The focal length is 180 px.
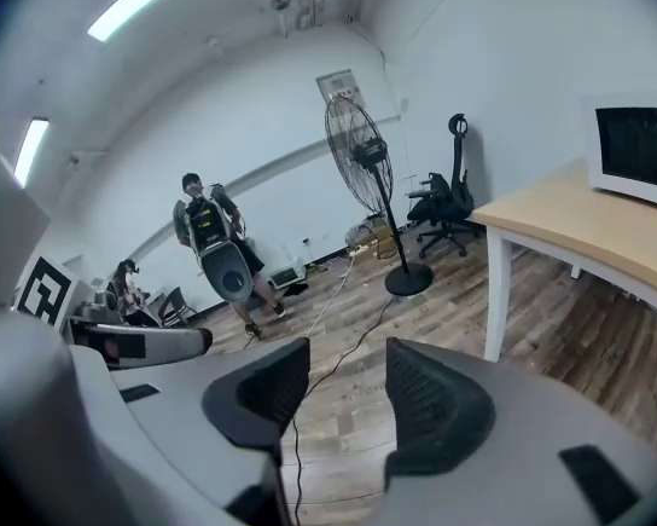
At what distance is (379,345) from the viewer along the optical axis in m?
1.160

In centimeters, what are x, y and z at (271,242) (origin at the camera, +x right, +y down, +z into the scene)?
(-85.4, -29.9, 270.2)

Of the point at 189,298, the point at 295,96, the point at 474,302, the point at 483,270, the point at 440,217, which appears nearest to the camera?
the point at 474,302

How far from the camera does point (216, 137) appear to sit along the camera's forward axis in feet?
6.853

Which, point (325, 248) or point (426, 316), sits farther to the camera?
point (325, 248)

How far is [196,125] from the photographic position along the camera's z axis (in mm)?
1987

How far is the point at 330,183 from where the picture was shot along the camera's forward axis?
2.481 m

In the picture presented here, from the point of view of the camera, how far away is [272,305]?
198.9 cm

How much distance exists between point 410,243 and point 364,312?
4.155 feet

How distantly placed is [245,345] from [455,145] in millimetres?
2793

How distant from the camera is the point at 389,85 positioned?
1.962m

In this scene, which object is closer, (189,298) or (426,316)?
(426,316)

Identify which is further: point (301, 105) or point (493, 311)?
point (301, 105)

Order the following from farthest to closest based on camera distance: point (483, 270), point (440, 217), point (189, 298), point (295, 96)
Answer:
point (189, 298), point (295, 96), point (440, 217), point (483, 270)

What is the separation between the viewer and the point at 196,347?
0.141 metres

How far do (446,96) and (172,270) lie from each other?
4.620m

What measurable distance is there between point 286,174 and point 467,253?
242.4 cm

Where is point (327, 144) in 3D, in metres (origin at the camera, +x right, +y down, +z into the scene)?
(-0.029, -1.632, 2.288)

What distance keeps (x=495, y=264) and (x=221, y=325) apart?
2.931 meters

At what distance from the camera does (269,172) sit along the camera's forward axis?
2364 millimetres

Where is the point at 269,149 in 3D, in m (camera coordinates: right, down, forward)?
(-0.813, -1.518, 2.217)

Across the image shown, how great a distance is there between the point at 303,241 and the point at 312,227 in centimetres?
23.7

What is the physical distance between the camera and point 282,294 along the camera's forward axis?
8.207 ft
